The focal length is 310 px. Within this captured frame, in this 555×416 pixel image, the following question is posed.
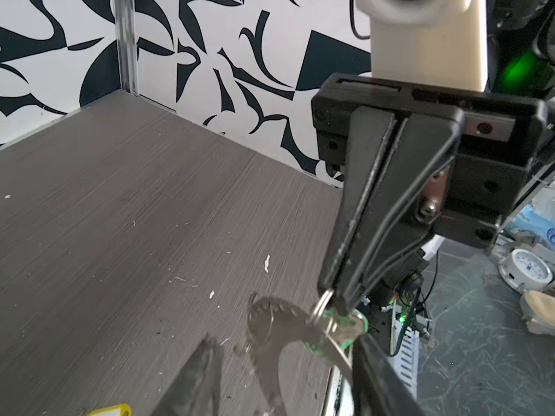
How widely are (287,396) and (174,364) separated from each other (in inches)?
6.21

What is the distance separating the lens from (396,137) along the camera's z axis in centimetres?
13.4

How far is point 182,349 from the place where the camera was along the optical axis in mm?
451

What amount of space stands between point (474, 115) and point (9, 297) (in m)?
0.570

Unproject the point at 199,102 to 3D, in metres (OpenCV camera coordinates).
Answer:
(-0.214, -0.278, 0.847)

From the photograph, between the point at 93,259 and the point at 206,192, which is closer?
the point at 93,259

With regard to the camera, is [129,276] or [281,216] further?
[281,216]

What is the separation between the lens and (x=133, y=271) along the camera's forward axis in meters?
0.508

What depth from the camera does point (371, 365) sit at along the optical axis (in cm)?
7.9

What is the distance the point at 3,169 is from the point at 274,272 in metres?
0.530

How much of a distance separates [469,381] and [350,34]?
0.623 meters

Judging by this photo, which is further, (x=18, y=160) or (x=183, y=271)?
(x=18, y=160)

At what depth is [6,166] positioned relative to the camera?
585 mm

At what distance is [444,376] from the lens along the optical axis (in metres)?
0.507

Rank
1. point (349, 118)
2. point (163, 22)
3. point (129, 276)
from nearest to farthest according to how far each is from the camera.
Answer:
point (349, 118) → point (129, 276) → point (163, 22)

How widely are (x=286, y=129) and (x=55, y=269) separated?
55.4 centimetres

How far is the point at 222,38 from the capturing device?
71.8 cm

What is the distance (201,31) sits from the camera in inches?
28.53

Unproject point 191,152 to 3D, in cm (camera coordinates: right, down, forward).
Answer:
(-20.2, -12.6, 73.0)

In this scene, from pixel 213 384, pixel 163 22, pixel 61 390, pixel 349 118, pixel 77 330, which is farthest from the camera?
pixel 163 22

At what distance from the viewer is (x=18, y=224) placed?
51.6 centimetres

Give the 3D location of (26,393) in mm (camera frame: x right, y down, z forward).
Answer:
(-289, 197, 384)

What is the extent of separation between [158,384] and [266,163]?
48.5 centimetres
